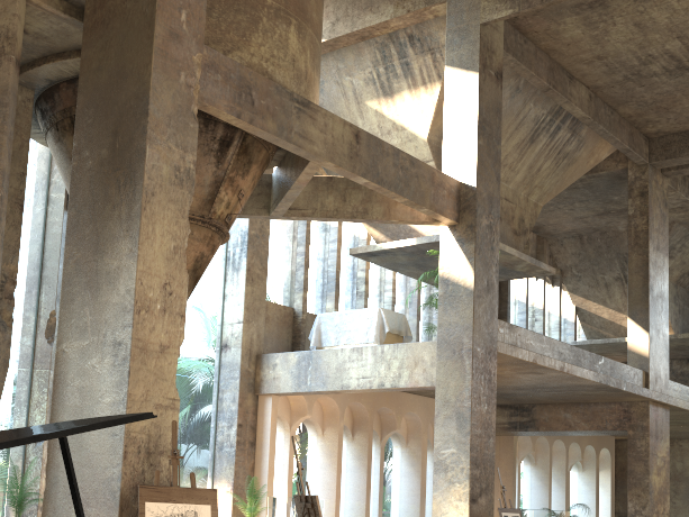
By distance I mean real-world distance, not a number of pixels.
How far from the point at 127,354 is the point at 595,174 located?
1563 centimetres

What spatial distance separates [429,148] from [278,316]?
4037 millimetres

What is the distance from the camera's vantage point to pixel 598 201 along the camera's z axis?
23.8 meters

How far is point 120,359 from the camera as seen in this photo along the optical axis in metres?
8.51

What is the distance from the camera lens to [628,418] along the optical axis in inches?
796

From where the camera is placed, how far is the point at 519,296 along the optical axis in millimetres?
25841

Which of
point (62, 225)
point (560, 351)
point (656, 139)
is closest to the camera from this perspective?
point (62, 225)

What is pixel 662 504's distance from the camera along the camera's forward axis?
65.9 ft

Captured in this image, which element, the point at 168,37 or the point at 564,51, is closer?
the point at 168,37

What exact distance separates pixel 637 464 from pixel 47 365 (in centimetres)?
1198

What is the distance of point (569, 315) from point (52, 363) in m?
17.4

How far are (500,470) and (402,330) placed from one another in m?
8.25

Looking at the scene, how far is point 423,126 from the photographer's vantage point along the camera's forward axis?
17554 millimetres

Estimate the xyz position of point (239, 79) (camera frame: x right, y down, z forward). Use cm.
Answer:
(-119, -201, 1139)

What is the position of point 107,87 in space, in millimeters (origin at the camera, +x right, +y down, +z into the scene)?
(-2254, -1617, 9461)

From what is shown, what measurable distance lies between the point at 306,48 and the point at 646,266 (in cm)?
1083

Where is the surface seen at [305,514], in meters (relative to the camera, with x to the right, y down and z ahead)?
(-0.39, 2.52, 9.56)

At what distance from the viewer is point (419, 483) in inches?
809

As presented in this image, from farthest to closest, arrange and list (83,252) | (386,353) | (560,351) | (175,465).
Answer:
(560,351)
(386,353)
(83,252)
(175,465)

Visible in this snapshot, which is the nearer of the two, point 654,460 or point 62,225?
point 62,225

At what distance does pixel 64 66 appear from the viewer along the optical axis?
11613 mm

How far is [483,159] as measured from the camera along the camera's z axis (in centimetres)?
1520

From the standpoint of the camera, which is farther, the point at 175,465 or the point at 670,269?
the point at 670,269
